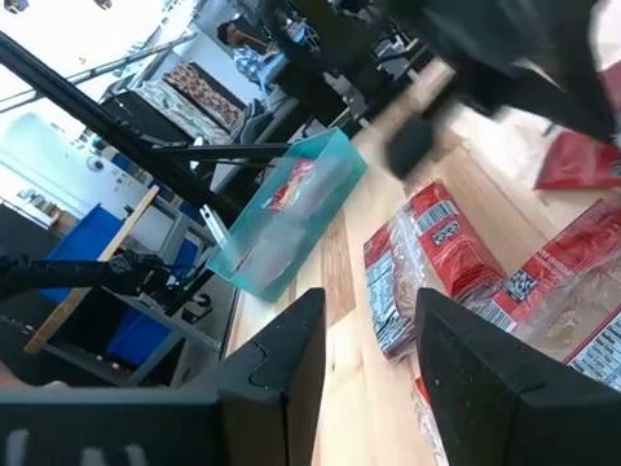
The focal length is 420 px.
The distance from the camera to pixel (251, 359) is 6.8 cm.
From the viewpoint of this photo, pixel (183, 187) is 78.1 cm away.
In this image, the depth of pixel (295, 119) is roughly 111.1 cm.
The estimated distance from pixel (295, 119) to pixel (369, 304) is 82.0 cm.
As the crow flies, pixel (251, 359) to pixel (183, 187) is 75.3 cm.
